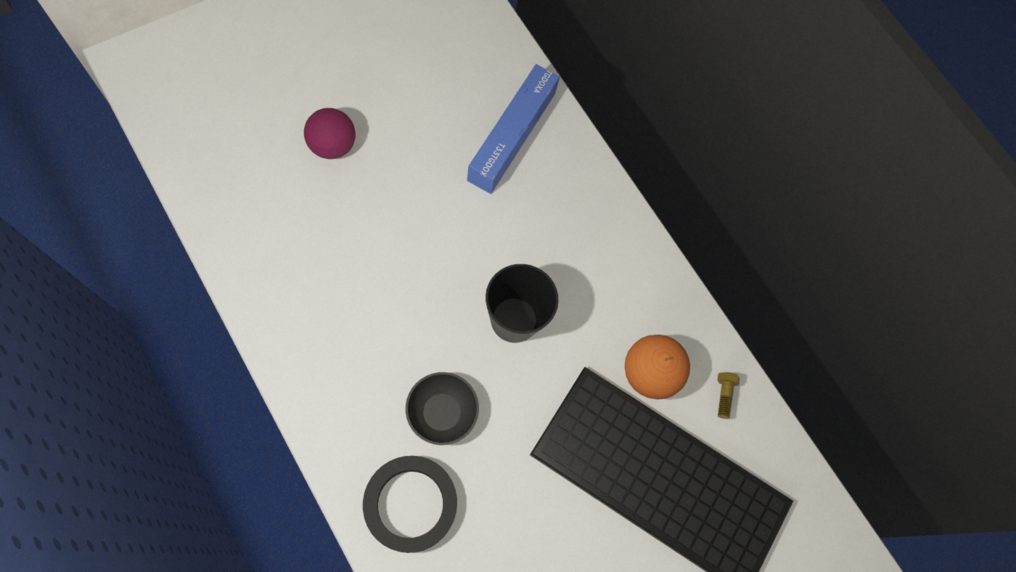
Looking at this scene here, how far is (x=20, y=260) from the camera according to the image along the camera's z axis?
4.377 feet

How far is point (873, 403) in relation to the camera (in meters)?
1.223

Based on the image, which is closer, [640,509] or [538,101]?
[640,509]

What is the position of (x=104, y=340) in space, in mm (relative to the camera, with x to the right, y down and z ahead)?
(-794, 106, 1599)

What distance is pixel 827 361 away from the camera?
1277 mm

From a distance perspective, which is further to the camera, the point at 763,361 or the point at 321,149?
the point at 763,361

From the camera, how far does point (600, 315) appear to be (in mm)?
1059

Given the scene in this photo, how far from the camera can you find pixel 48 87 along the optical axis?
2.094 meters

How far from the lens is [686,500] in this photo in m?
0.976

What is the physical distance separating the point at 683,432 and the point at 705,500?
0.274 feet

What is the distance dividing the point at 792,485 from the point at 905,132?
44.2cm

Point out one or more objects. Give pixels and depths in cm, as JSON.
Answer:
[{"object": "box", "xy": [512, 129], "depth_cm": 108.3}, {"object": "ball", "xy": [329, 133], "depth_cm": 103.7}]

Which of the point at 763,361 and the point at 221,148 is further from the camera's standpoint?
the point at 763,361

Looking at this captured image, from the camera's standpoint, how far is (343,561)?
1.796 meters

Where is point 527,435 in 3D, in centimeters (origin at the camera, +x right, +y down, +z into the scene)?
(2.4, 18.3, 100.1)

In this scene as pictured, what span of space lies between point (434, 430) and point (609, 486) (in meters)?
0.221

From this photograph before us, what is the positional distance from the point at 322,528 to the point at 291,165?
1018 millimetres

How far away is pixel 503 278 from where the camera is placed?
3.239ft
